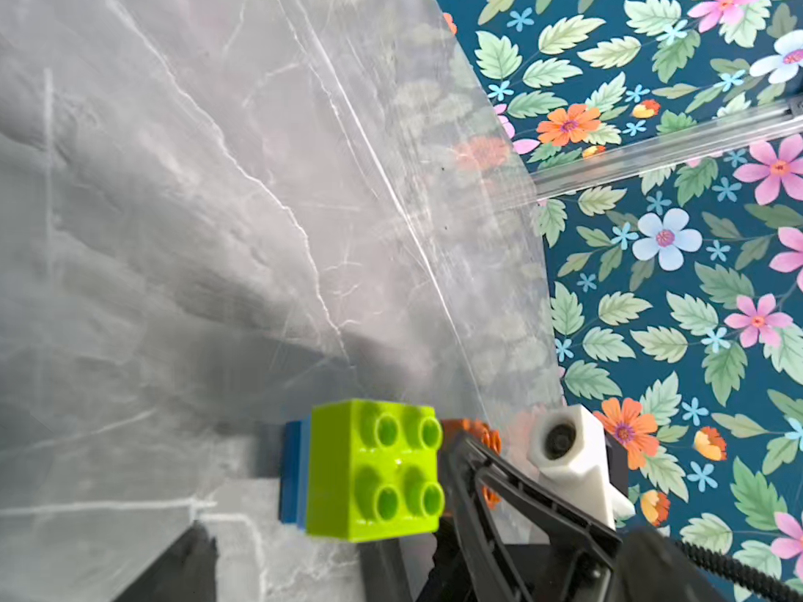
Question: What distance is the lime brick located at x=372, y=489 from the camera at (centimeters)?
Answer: 11.8 centimeters or so.

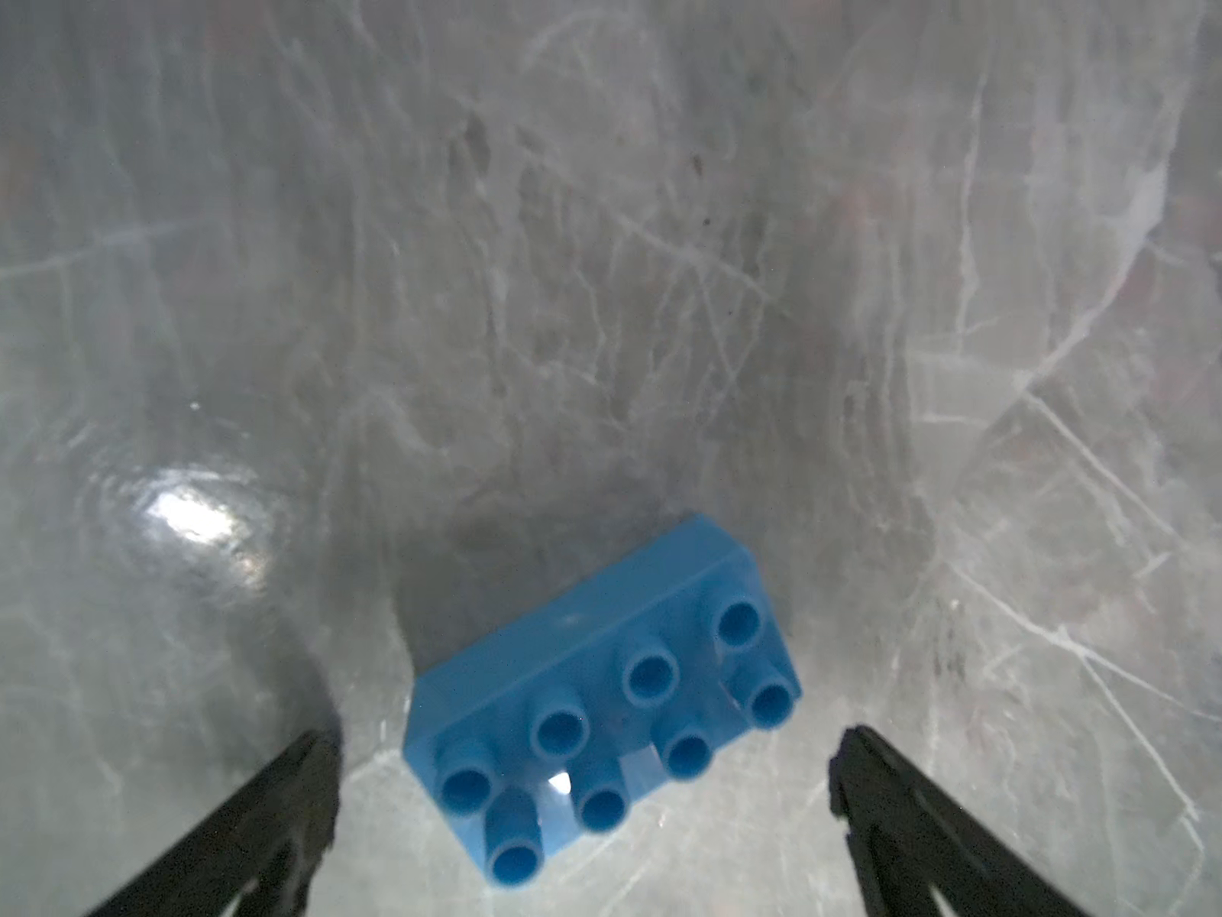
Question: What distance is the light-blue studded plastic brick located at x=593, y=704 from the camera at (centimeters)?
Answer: 8.7 centimeters or so.

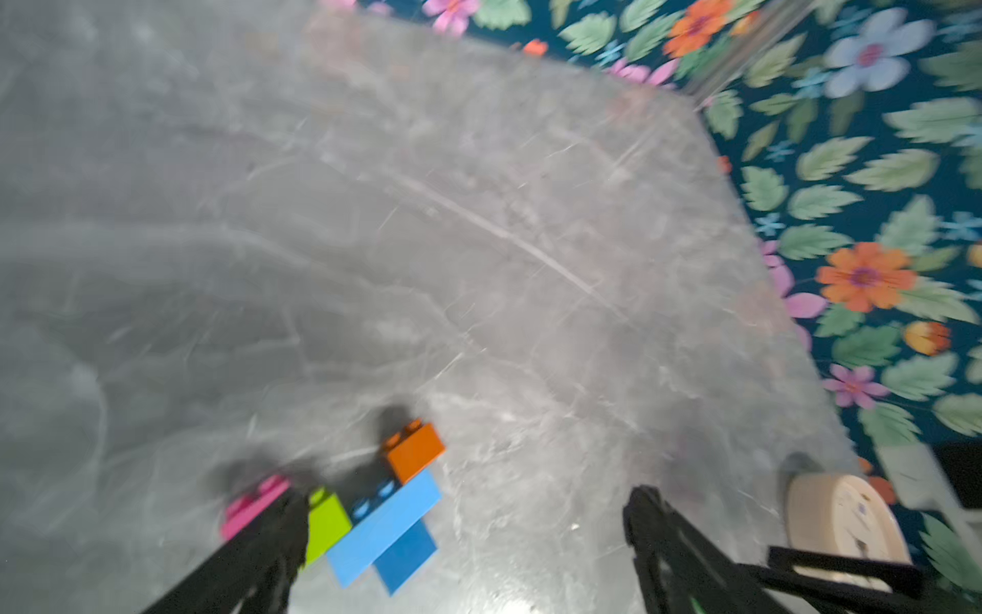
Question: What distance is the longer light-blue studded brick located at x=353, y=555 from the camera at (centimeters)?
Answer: 18.1 centimeters or so.

